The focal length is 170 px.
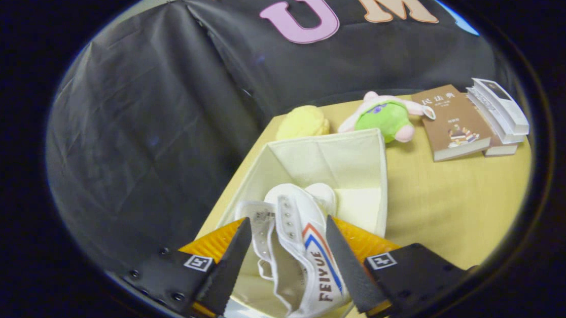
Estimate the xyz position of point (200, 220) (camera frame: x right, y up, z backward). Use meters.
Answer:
(-0.347, -0.292, -0.587)

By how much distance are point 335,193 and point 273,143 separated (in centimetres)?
16.8

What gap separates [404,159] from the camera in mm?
299

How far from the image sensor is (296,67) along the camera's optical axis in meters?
0.652

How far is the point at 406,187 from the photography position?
258mm

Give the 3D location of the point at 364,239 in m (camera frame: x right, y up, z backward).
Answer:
(0.055, -0.064, -0.092)

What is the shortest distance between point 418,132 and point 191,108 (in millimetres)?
819

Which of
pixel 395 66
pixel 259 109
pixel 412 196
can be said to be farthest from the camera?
pixel 259 109

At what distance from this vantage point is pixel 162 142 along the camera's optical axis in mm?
520

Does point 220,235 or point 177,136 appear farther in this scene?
point 177,136

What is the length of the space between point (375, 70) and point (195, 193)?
37.47 inches

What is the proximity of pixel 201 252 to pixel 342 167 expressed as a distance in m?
0.244

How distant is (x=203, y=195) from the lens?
2.029 feet

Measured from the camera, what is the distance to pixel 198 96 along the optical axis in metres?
0.645

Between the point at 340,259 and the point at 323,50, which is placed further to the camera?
the point at 323,50

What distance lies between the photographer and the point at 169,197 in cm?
51.0

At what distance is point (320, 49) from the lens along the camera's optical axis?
1.793ft

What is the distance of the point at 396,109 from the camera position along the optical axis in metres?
0.279

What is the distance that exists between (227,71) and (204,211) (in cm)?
78.1

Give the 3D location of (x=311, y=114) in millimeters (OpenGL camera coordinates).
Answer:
(79, 143, -442)

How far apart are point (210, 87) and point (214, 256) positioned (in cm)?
80.3

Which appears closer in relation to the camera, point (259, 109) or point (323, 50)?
point (323, 50)

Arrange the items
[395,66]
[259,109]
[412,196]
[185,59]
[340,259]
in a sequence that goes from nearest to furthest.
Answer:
[340,259]
[412,196]
[395,66]
[185,59]
[259,109]
